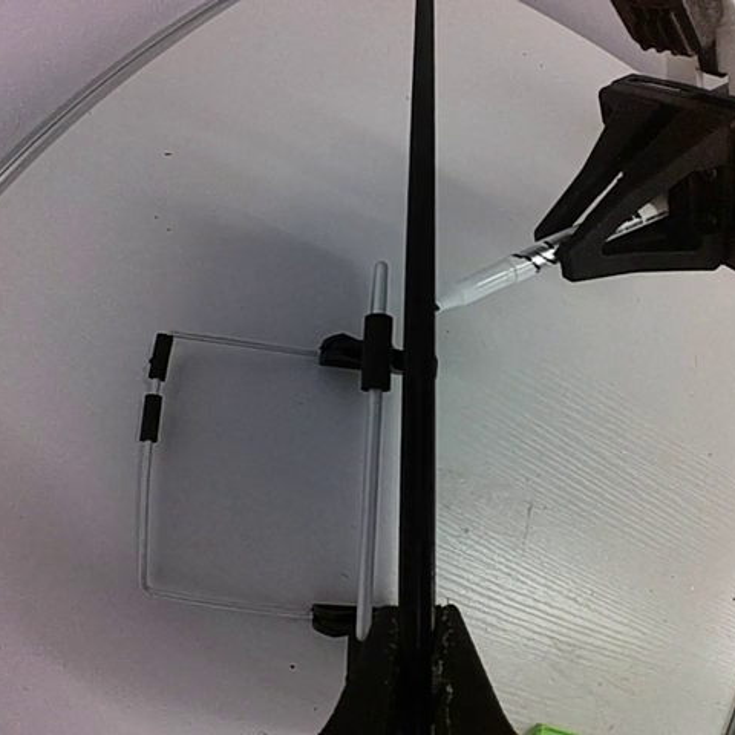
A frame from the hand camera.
- Tell me the distance from the viewpoint to the marker.
- 17.1 cm.
- Move the jaws to point at the marker: how far each way?
- 3.1 cm to the right, 4.1 cm up.
